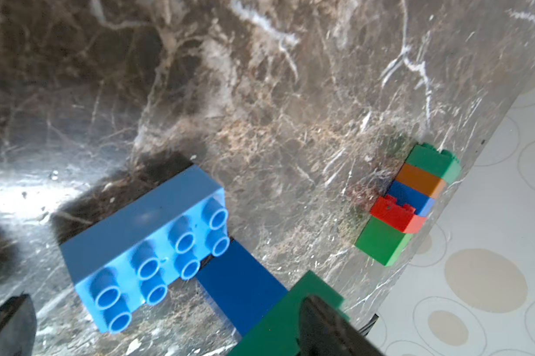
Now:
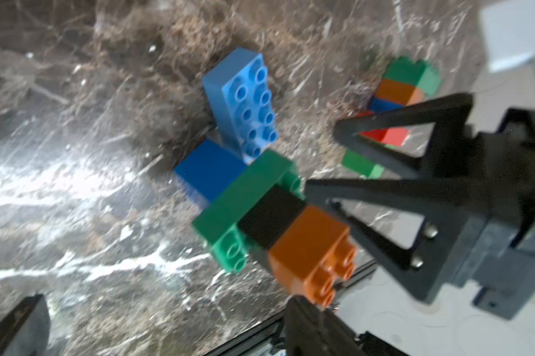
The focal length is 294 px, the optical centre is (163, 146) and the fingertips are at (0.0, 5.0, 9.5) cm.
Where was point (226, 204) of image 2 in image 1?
[262, 341]
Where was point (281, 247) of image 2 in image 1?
out of view
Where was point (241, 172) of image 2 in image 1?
[280, 299]
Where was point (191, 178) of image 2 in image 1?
[218, 294]
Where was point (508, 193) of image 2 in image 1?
out of view
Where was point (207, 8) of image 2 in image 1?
[256, 112]
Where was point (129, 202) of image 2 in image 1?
[142, 315]
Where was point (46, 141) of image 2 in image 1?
[59, 267]
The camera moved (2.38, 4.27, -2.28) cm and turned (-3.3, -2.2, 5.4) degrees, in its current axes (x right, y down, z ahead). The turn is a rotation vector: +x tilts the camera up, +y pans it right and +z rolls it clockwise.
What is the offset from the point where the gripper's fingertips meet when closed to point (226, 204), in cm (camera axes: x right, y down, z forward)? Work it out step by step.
In image 1: (262, 341)
Lens distortion: small
With the camera's turn undone = (262, 341) rotated by (3.3, 2.2, -5.4) degrees = (288, 310)
Disparity in y = 310 - 204 = 106 px
Pixels from centre = 310 - 146 = 164 px
Depth = (focal length * move down - pixels from centre * move ahead) / disparity = (294 * 4.27 - 164 * (-2.28)) / 106 = (1255.38 - (-373.92)) / 106 = 1629.3 / 106 = 15.4 cm
Right of the camera = (x - centre x) * depth / focal length = (226 - 163) * 15.4 / 294 = 3.3 cm
Down from the camera = (y - centre y) * depth / focal length = (204 - 146) * 15.4 / 294 = 3.0 cm
From the fingertips = (right, down, depth) - fingertips = (3.3, 3.0, 15.4) - (0.0, 5.0, 9.5) = (3.3, -2.0, 5.9) cm
Would the fingertips close on that exact spot? no
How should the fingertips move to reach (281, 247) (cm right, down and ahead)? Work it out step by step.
In image 1: out of view, so can't triangulate
Estimated depth ≈ 13.4 cm
Right of the camera ≈ 5.4 cm
Down from the camera ≈ 4.3 cm
From the fingertips = (right, down, depth) - fingertips = (5.4, 4.3, 13.4) - (0.0, 5.0, 9.5) = (5.4, -0.7, 3.9) cm
Would the fingertips close on that exact spot? no
